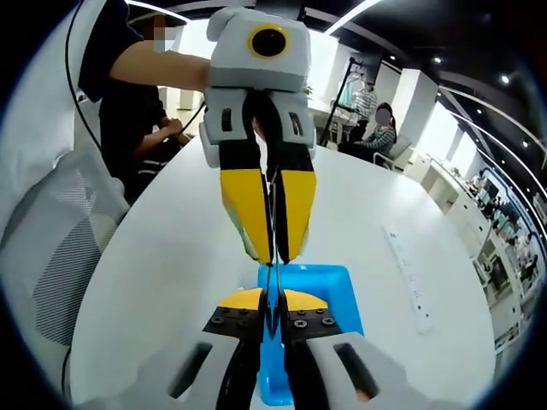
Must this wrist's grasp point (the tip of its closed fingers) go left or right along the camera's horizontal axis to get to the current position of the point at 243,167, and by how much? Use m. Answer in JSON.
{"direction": "left", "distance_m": 0.020}

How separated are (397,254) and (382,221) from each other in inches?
4.35

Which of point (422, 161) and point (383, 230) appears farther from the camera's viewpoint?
point (422, 161)

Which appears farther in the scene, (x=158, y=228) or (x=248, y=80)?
(x=158, y=228)

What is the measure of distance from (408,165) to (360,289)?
4.389m

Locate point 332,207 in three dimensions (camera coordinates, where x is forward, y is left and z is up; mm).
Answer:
(416, -137, 4)

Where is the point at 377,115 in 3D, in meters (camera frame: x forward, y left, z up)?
(1.646, -1.193, 1.085)

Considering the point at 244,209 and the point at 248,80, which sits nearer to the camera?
the point at 244,209

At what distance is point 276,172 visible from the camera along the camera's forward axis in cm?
10.0

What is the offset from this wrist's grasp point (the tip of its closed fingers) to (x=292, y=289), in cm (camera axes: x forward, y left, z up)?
(11.2, -2.2, -5.2)

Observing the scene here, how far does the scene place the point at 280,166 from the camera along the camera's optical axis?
0.098 meters

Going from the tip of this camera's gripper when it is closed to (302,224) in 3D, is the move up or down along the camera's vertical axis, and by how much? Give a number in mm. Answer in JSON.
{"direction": "up", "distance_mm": 54}

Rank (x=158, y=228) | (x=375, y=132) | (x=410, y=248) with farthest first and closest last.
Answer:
(x=375, y=132)
(x=410, y=248)
(x=158, y=228)

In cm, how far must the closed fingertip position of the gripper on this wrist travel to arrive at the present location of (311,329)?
6.2

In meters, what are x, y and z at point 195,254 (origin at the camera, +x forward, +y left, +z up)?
(0.247, 0.119, -0.069)

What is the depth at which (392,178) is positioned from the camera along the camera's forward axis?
717 millimetres

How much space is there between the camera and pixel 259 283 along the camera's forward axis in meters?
0.193

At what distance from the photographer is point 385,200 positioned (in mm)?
517

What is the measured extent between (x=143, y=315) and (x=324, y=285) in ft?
0.850

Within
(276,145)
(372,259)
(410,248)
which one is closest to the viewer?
(276,145)

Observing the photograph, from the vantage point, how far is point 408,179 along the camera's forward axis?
0.786 meters

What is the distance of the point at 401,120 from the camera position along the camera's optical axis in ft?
9.368

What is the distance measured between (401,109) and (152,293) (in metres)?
4.581

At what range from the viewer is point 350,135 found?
2.119 m

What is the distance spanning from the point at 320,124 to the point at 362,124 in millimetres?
652

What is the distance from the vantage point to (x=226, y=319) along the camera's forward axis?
0.232 ft

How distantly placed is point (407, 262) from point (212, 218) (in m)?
0.438
